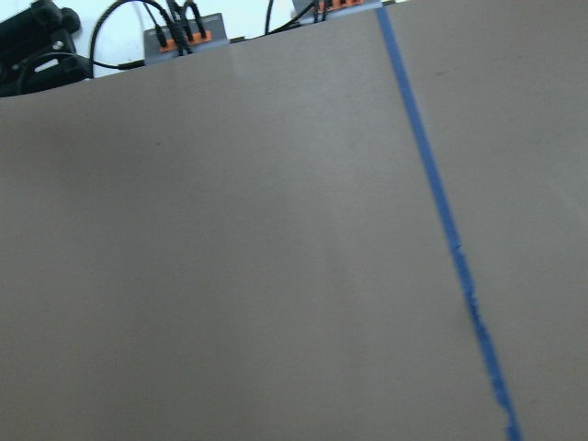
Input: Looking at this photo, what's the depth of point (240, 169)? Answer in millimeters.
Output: 352 millimeters
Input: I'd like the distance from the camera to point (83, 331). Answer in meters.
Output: 0.325 meters
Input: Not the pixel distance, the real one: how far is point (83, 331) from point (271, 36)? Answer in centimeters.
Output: 29.2 centimeters
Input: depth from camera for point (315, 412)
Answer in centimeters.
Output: 31.2 centimeters
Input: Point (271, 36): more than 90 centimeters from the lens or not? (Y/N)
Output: N
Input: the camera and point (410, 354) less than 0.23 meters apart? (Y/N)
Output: N
